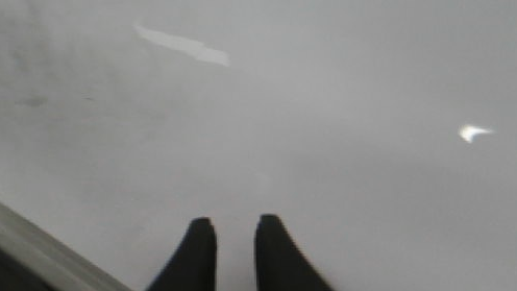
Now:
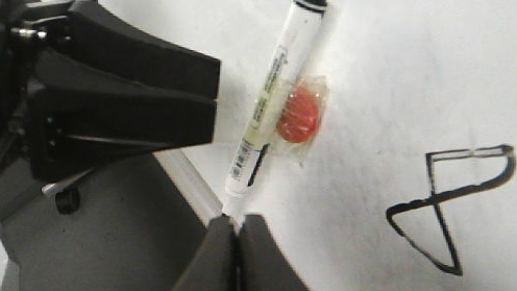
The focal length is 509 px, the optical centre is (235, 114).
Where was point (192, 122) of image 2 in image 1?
moved
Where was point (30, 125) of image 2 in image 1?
moved
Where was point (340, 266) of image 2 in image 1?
out of view
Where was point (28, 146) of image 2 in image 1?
moved
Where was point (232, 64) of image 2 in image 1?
out of view
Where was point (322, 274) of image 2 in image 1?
out of view
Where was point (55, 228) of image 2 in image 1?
out of view
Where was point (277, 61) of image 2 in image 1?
out of view
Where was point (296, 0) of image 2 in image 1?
out of view
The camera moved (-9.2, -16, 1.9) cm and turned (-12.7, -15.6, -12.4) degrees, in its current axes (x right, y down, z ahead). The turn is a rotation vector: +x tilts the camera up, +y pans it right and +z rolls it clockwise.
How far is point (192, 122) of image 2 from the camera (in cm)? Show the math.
Same point in image 1: it moved, so can't triangulate
Depth: about 21.3 cm
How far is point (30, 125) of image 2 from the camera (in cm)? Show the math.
Same point in image 1: it moved, so can't triangulate
Depth: about 20.0 cm
